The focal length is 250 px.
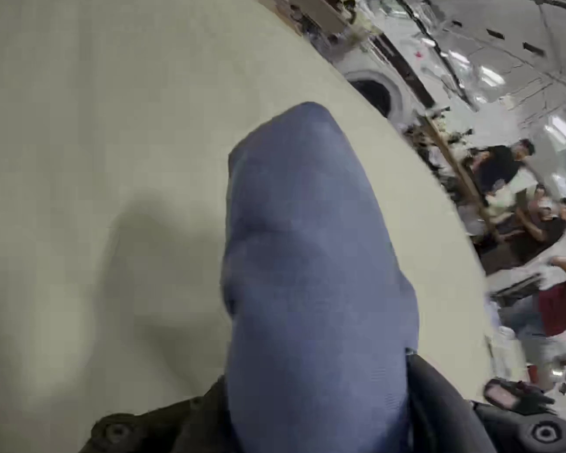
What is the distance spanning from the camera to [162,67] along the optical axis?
7.92 inches

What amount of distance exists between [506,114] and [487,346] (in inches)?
279.03

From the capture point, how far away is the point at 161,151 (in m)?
0.16

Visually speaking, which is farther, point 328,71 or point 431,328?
point 328,71

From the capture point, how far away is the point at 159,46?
0.21 metres

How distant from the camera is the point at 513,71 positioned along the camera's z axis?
158.84 inches

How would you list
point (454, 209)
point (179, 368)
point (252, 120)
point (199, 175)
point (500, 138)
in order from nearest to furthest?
point (179, 368)
point (199, 175)
point (252, 120)
point (454, 209)
point (500, 138)

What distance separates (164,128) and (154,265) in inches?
4.26

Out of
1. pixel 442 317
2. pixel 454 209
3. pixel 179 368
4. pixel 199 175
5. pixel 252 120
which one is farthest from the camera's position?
pixel 454 209

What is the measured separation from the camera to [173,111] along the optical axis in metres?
0.19

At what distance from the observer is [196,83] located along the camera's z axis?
22.5cm

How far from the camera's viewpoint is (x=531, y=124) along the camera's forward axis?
387.1 centimetres

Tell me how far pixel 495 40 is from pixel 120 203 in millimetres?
9548

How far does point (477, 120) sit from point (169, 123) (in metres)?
7.41

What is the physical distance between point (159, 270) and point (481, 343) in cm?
66.6

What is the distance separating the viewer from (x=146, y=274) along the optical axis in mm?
127

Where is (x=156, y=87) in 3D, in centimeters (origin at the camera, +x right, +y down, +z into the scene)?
(-11.9, -12.2, 18.5)

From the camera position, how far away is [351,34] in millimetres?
1031

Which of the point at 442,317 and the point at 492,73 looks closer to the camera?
the point at 442,317

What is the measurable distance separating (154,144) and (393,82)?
140.2cm

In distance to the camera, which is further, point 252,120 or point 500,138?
point 500,138

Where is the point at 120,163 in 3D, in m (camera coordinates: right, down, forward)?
(-0.107, -0.040, 0.139)

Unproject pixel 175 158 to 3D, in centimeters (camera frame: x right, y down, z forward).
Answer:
(-8.1, -4.9, 17.1)
